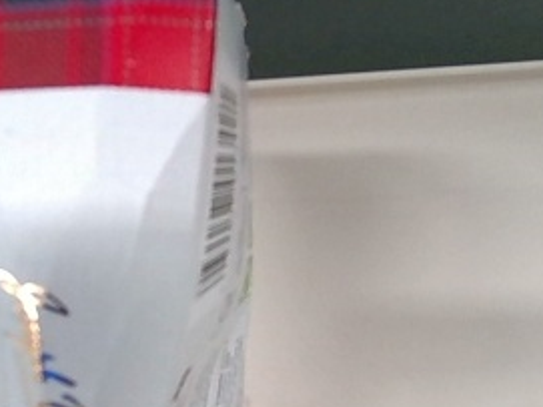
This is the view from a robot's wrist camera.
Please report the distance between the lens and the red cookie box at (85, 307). 9 centimetres
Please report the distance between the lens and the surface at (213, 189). 10 centimetres
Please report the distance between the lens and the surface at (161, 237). 9 centimetres
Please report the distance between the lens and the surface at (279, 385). 31 centimetres
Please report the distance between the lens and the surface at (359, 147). 32 centimetres
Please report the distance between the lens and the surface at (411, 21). 32 centimetres
